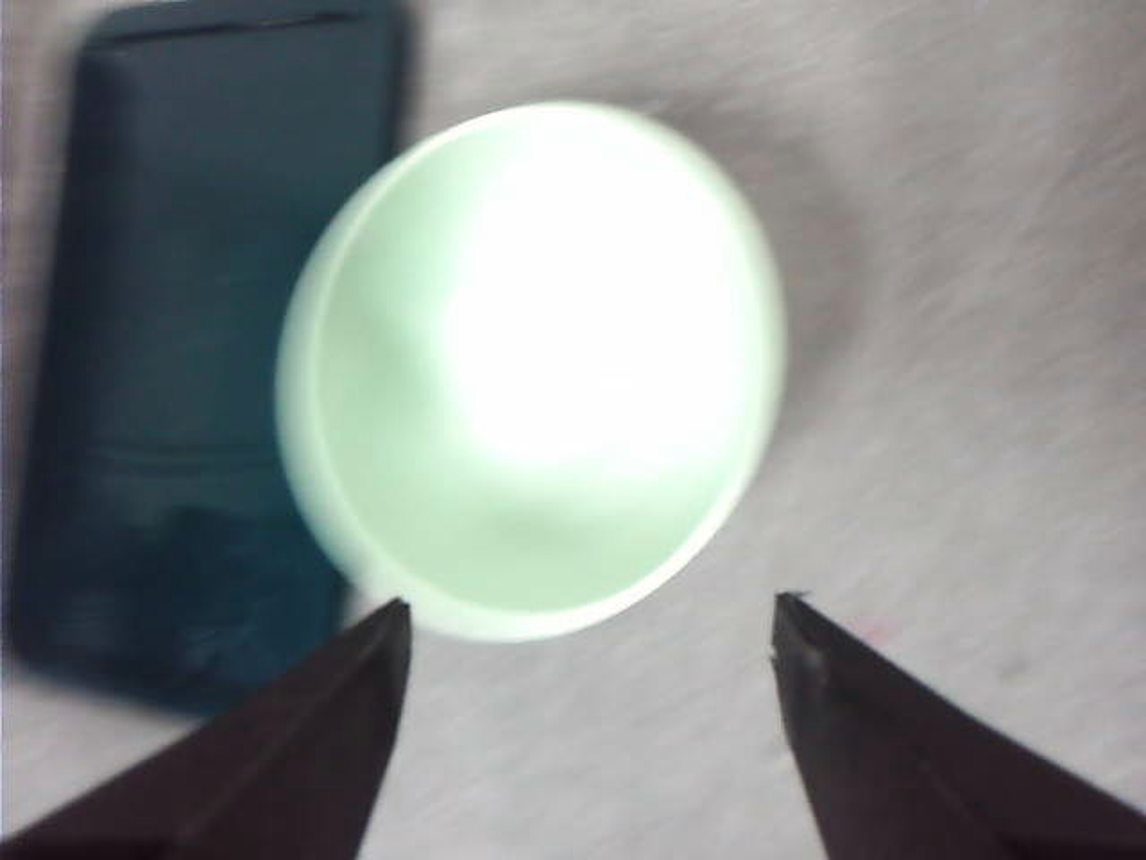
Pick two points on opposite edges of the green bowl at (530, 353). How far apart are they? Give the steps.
Physical span ≈ 13.9 cm
Edges: (530, 106), (530, 636)
Span in the image = 636 − 106 = 530 px
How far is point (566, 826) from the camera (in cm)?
25.9
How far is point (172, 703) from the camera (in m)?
0.299
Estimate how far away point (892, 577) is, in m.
0.233
